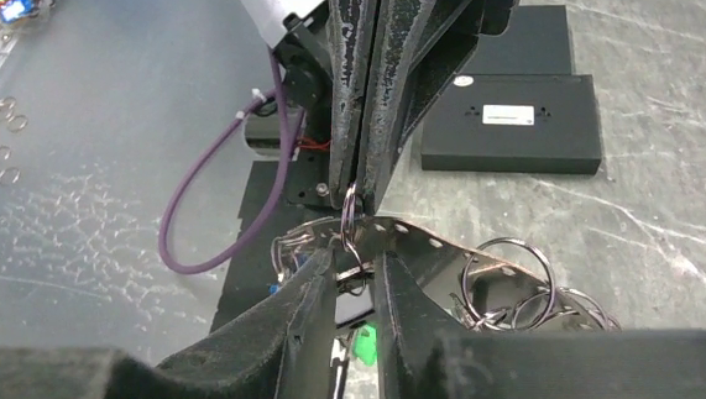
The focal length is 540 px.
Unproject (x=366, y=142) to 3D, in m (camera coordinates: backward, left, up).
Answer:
(-0.132, -0.003, 0.014)

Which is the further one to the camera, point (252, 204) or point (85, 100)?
point (85, 100)

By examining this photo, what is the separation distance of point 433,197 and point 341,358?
0.166 m

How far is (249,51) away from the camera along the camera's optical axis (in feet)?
2.056

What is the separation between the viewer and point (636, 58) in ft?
1.762

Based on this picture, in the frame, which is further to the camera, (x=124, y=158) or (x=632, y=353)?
(x=124, y=158)

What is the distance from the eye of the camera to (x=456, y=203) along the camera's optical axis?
1.591 ft

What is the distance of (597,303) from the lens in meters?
0.418

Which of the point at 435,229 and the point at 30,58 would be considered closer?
the point at 435,229

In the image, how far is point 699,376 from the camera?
31mm

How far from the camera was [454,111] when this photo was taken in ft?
1.665

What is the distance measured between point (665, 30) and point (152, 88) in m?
0.567

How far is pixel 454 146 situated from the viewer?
48.8cm

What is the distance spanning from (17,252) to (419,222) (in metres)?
0.390

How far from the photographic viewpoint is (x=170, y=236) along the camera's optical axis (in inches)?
20.19

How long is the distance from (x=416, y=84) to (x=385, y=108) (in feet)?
0.118

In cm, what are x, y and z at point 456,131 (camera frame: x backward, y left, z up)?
(-49.6, -9.7, 6.3)

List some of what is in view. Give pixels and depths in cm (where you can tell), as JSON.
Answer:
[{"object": "curved perforated metal plate", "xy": [435, 242]}, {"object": "keyring", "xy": [350, 204]}, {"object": "black box", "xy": [510, 122], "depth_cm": 49.1}]
